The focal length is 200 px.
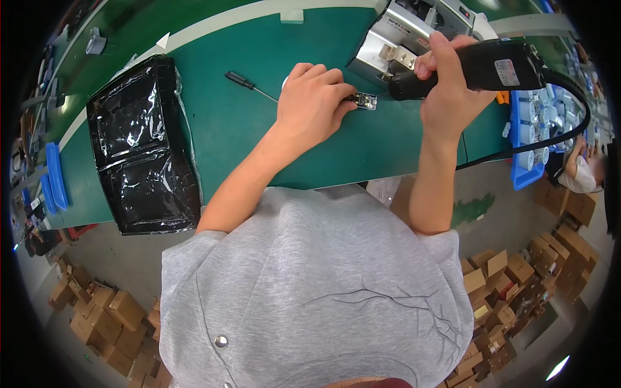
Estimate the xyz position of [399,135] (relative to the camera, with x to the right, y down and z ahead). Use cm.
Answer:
(16.1, -10.3, 34.9)

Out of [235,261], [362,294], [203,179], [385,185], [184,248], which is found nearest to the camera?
[362,294]

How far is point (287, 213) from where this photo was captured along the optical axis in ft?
0.915

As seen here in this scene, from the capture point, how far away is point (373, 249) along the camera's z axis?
262 millimetres

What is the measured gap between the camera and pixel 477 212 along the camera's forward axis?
1.348 m

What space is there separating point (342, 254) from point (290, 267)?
84 millimetres

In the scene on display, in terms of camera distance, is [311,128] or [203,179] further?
[203,179]

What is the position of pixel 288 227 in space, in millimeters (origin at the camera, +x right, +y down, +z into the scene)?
(-35, 50, 255)

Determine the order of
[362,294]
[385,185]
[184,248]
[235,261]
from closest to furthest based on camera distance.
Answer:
[362,294], [235,261], [184,248], [385,185]

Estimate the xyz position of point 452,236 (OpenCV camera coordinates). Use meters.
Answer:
(0.226, 0.079, 0.267)

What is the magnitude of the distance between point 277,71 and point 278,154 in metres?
0.170

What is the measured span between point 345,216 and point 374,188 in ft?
2.909

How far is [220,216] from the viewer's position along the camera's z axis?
0.292 meters

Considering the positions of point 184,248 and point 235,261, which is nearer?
point 235,261

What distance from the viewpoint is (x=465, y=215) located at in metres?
1.385

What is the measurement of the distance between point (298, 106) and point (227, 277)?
0.226 m

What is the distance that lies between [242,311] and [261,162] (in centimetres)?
18.5

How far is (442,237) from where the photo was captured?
0.271 metres

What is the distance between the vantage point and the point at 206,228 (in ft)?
0.987

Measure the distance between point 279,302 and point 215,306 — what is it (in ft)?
0.241

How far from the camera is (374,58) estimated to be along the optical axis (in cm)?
22.7

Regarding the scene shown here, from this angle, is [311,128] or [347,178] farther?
[347,178]

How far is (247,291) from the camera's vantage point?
18.3 cm
